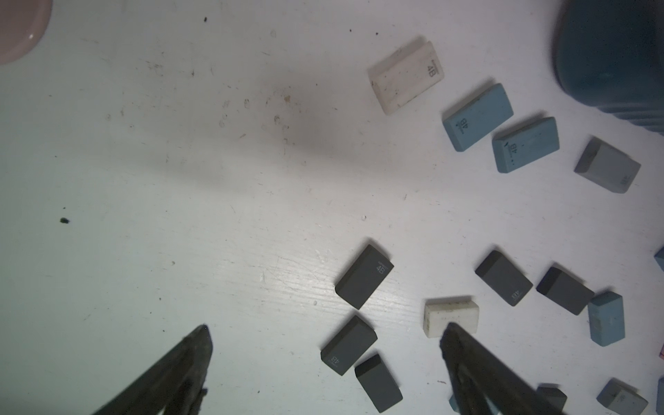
> Which sideways direction, right or left, would not bring the gripper nearer to the white eraser seen at (406, 74) as the camera sees it?
Left
> If the black eraser seen at (377, 381) were reflected across the gripper in the camera view, which side of the gripper would it end up on, left or right?
Left
> From the wrist camera's view, which side of the black eraser seen at (377, 381) faces away from the gripper: right or left?
Right
